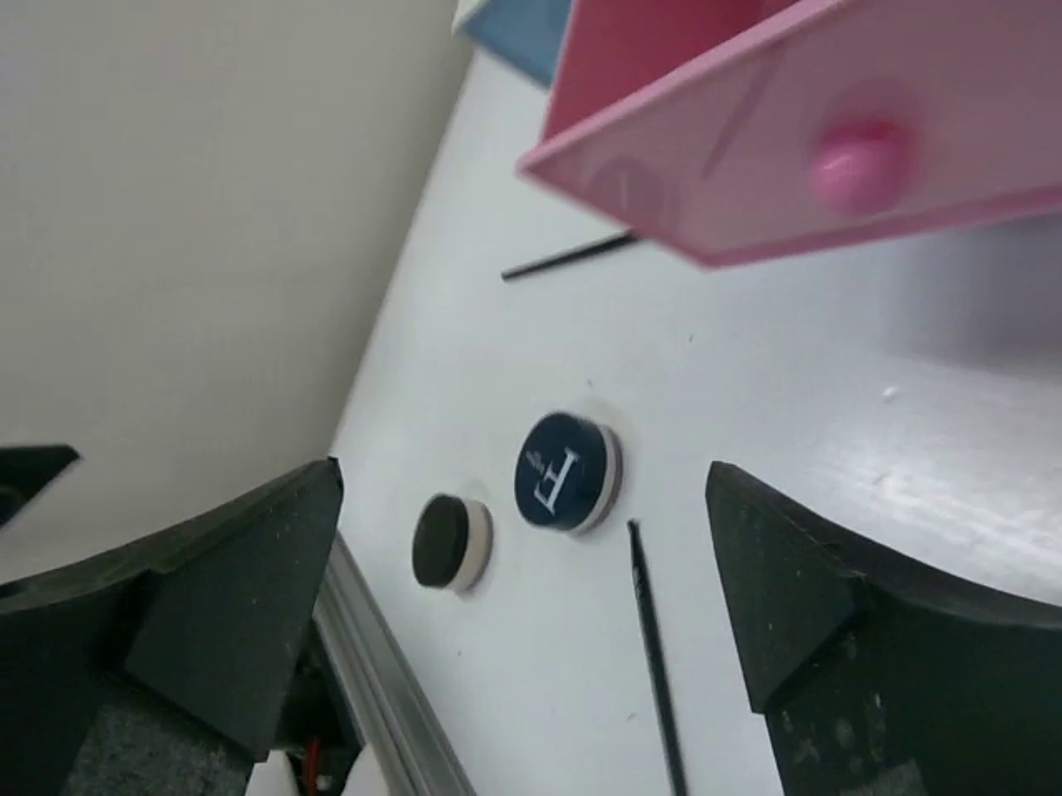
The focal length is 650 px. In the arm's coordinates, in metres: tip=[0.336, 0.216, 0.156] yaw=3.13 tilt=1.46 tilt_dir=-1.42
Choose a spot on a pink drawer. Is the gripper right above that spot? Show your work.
Pink drawer: at (750, 131)
Spot straight below the gripper: (864, 570)
Error right in the picture ≈ 0.066 m (measured parallel to the ground, though from here the point appears left of the landing spot)
Error up in the picture ≈ 0.060 m
Picture right, in the arm's axes = (cos(yaw), sin(yaw)) = (cos(3.13), sin(3.13)) = (-1.000, 0.012)
Picture up, in the arm's axes = (-sin(yaw), cos(yaw)) = (-0.012, -1.000)
Move = error right * picture right + error up * picture up = 0.066 * (-1.000, 0.012) + 0.060 * (-0.012, -1.000) = (-0.067, -0.059) m
Goal = tip + move = (0.336, 0.216) + (-0.067, -0.059) = (0.269, 0.157) m
Distance to move = sqrt((-0.067)^2 + (-0.059)^2) = 0.089 m
Lined up (within 0.02 m)? 0.089 >= 0.02, so no
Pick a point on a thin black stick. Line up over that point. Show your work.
Thin black stick: at (618, 244)
Spot straight below the gripper: (864, 570)
Error right in the picture ≈ -0.102 m
Error up in the picture ≈ 0.215 m
Picture right, in the arm's axes = (cos(yaw), sin(yaw)) = (cos(3.13), sin(3.13)) = (-1.000, 0.012)
Picture up, in the arm's axes = (-sin(yaw), cos(yaw)) = (-0.012, -1.000)
Move = error right * picture right + error up * picture up = -0.102 * (-1.000, 0.012) + 0.215 * (-0.012, -1.000) = (0.099, -0.216) m
Goal = tip + move = (0.336, 0.216) + (0.099, -0.216) = (0.435, 0.000) m
Distance to move = sqrt(0.099^2 + (-0.216)^2) = 0.238 m
Already lined up (within 0.02 m)? 0.238 >= 0.02, so no
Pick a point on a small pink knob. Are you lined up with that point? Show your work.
Small pink knob: at (860, 166)
Spot straight below the gripper: (864, 570)
Error right in the picture ≈ 0.079 m
Error up in the picture ≈ 0.047 m
Picture right, in the arm's axes = (cos(yaw), sin(yaw)) = (cos(3.13), sin(3.13)) = (-1.000, 0.012)
Picture up, in the arm's axes = (-sin(yaw), cos(yaw)) = (-0.012, -1.000)
Move = error right * picture right + error up * picture up = 0.079 * (-1.000, 0.012) + 0.047 * (-0.012, -1.000) = (-0.080, -0.046) m
Goal = tip + move = (0.336, 0.216) + (-0.080, -0.046) = (0.256, 0.170) m
Distance to move = sqrt((-0.080)^2 + (-0.046)^2) = 0.092 m
Lined up (within 0.02 m)? 0.092 >= 0.02, so no
